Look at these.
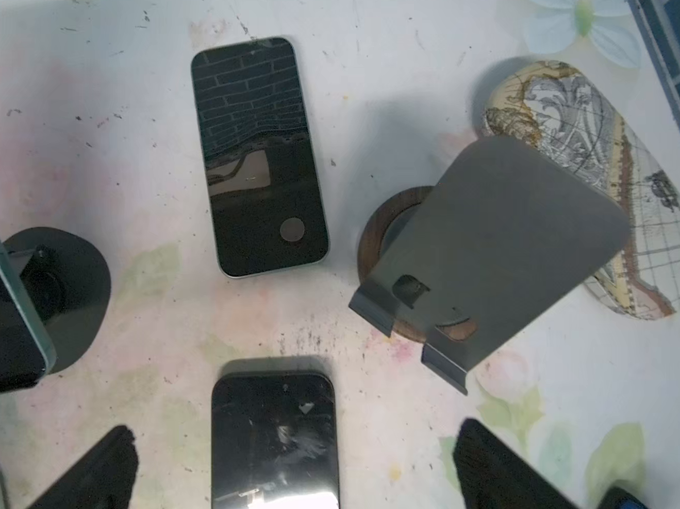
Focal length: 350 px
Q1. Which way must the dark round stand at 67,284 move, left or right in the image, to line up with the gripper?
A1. right

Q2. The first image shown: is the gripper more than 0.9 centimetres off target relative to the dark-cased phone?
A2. Yes.

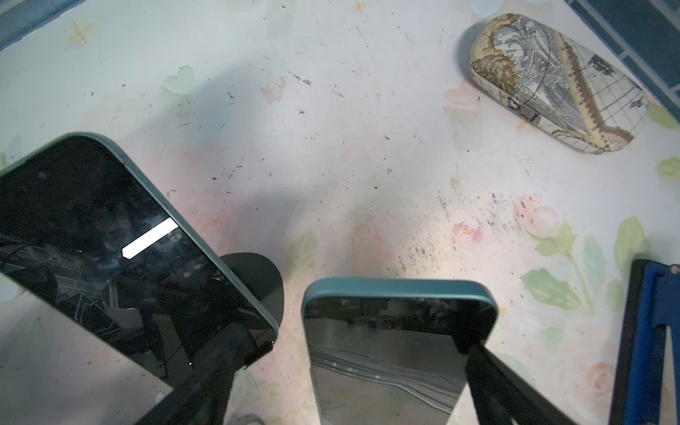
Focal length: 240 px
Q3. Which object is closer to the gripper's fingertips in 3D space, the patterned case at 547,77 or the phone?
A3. phone

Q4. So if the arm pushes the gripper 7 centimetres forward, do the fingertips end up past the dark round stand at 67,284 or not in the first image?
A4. No.

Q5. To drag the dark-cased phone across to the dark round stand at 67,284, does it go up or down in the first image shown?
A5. down

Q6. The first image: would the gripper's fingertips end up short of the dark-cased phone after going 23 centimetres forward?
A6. No.

